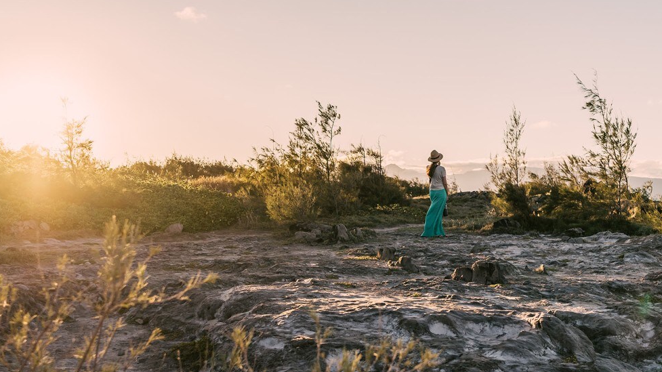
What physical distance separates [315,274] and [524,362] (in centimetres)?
379

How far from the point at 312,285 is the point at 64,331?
245 centimetres

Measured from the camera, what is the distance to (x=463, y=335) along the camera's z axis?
3587mm

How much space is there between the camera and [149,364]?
11.9 ft

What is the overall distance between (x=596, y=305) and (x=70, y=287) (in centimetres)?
578

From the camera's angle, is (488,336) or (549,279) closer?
(488,336)

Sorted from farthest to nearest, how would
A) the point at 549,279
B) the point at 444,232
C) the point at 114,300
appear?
the point at 444,232
the point at 549,279
the point at 114,300

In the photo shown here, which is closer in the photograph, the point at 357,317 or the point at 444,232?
the point at 357,317

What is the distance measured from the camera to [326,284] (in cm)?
566

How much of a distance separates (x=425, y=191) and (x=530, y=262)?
18.6 metres

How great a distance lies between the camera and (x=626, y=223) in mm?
11781

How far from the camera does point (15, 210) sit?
37.2ft

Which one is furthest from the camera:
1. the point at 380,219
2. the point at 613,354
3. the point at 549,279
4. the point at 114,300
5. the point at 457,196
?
the point at 457,196

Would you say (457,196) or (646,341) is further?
(457,196)

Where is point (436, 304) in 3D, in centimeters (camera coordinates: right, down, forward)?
(97, 109, 444)

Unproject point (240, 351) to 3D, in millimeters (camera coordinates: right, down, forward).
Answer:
(-389, 711, 2096)

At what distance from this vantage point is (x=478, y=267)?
5.98 meters

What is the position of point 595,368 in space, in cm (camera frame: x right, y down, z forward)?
(169, 117, 306)

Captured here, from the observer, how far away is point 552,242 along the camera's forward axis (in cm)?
1043

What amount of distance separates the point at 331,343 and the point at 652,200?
11977mm

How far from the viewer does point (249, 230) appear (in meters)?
13.3

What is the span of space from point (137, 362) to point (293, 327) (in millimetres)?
1186

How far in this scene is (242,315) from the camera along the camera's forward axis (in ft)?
13.6
